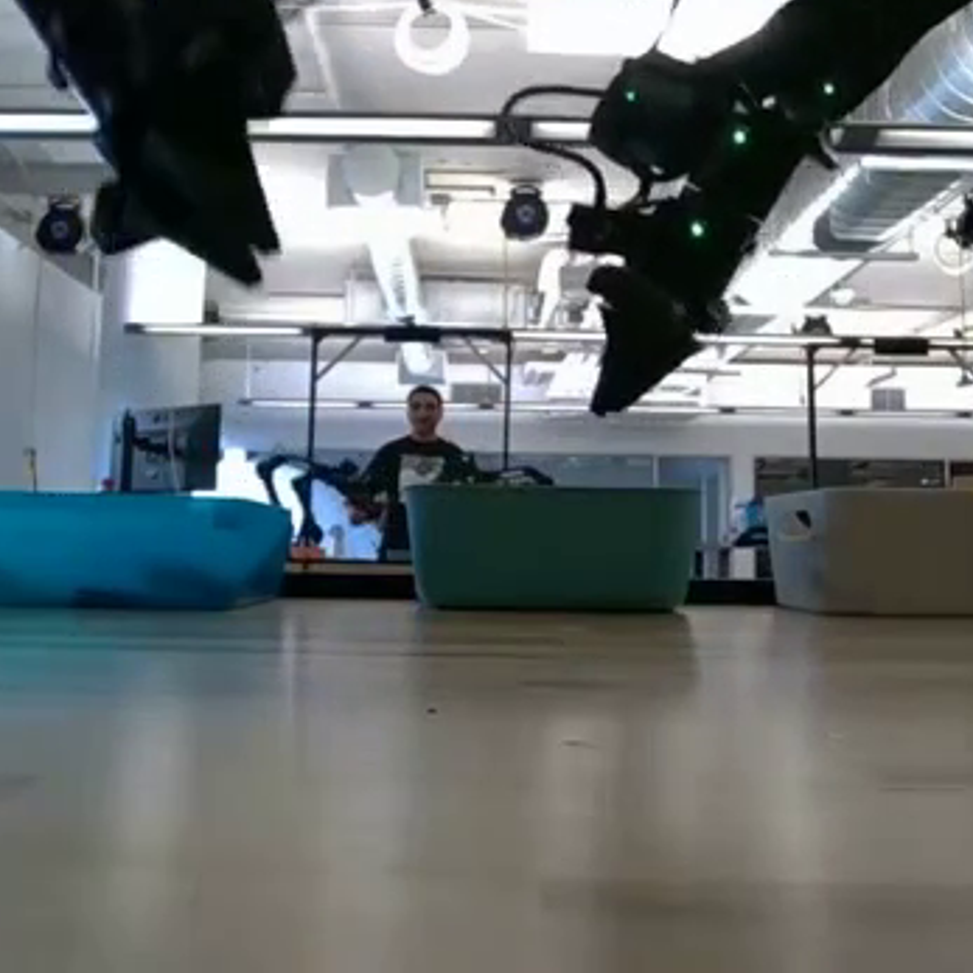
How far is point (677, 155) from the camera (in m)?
0.604
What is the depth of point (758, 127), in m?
0.556
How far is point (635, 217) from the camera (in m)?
0.600
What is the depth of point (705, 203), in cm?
57.4
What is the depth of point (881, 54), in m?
0.543
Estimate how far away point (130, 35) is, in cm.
44.2
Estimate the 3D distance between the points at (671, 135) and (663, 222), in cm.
5.5
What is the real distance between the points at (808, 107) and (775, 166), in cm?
4.5
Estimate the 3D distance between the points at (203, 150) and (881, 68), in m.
0.406
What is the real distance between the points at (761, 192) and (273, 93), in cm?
29.8
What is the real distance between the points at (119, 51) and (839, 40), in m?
0.395
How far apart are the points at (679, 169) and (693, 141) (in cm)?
3.1
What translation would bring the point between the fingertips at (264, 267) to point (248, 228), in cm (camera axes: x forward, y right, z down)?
-2.3, -0.3, -1.4
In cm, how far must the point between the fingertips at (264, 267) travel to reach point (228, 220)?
3.3
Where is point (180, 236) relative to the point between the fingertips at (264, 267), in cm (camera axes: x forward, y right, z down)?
0.4, -4.5, -1.7
